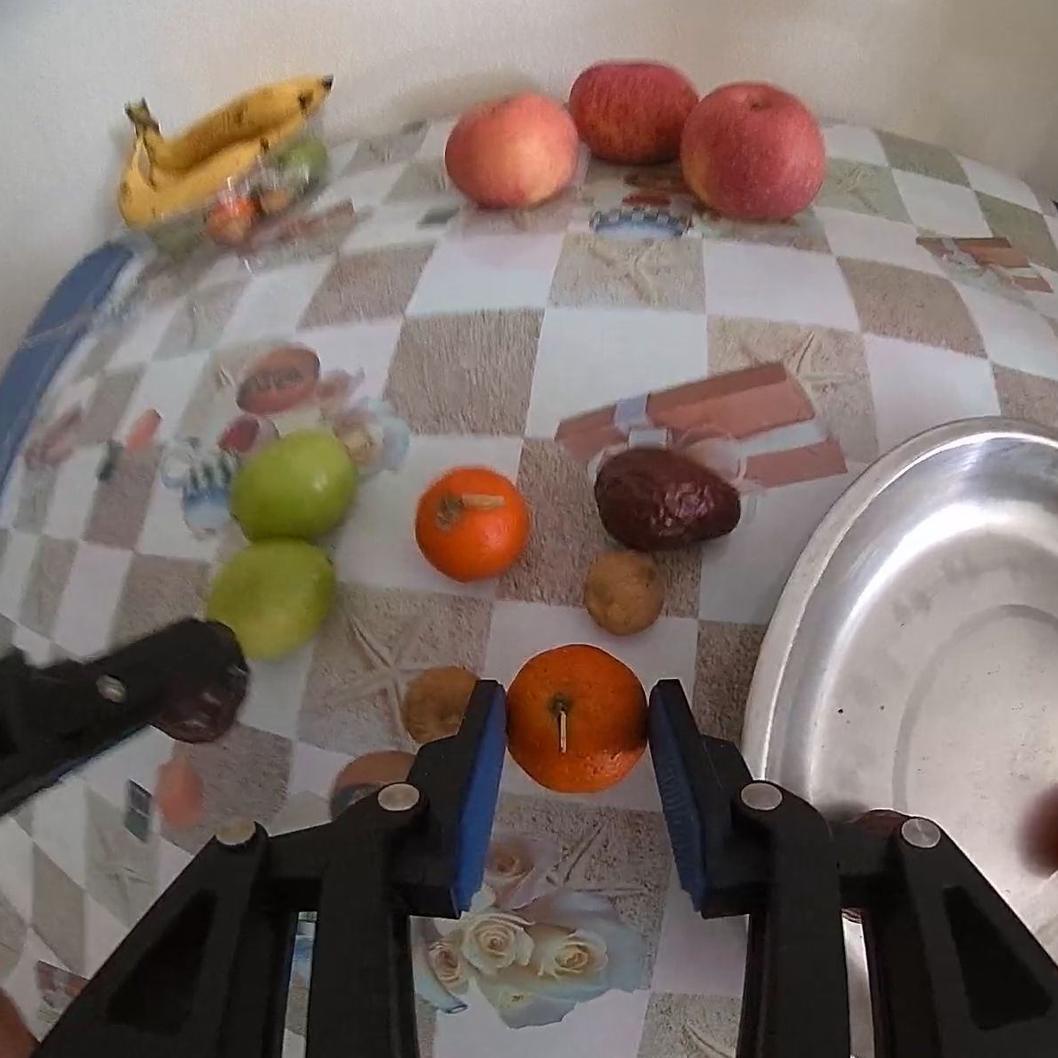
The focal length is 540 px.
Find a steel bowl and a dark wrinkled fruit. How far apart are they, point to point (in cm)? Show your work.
Steel bowl: at (988, 637), depth ≈ 14.5 cm
Dark wrinkled fruit: at (660, 502), depth ≈ 14.8 cm
Gap across the image ≈ 12.7 cm
Depth gap = 14.8 - 14.5 = 0.3 cm
Total distance = sqrt(gap across the image^2 + depth gap^2) = sqrt(12.7^2 + 0.3^2) = 12.7 cm
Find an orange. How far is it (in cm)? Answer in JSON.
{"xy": [576, 689], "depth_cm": 12.0}
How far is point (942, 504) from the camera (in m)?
0.149
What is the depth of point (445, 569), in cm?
15.9
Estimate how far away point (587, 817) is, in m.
0.146
